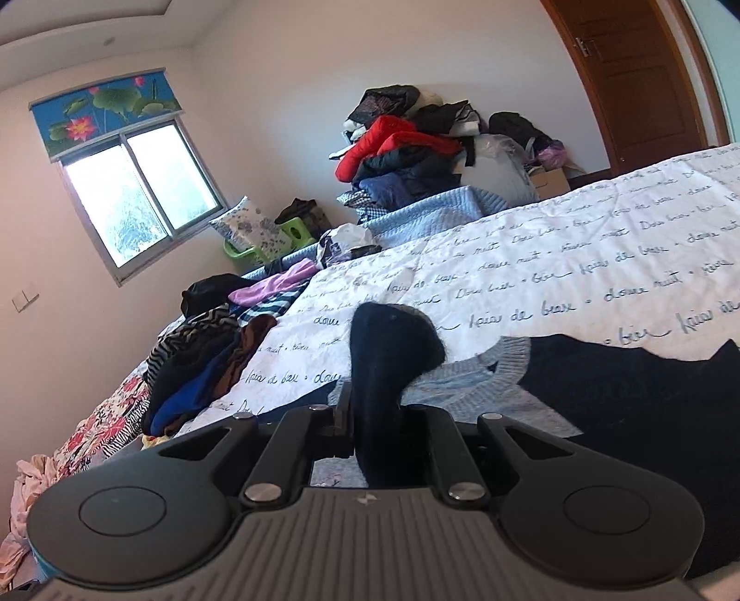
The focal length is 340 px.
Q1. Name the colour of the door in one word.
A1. Brown

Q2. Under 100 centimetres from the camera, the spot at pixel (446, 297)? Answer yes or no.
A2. Yes.

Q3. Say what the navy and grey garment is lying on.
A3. The navy and grey garment is lying on a white sheet with cursive writing on it.

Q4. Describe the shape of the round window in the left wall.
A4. The window is not round; it is rectangular.

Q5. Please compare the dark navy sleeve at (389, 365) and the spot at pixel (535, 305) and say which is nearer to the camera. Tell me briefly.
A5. The dark navy sleeve at (389, 365) sits closer.

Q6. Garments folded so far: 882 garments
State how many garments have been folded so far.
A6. So far, 882 garments have been folded.

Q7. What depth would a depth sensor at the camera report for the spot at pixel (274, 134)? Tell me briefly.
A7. About 259.8 centimetres from the camera.

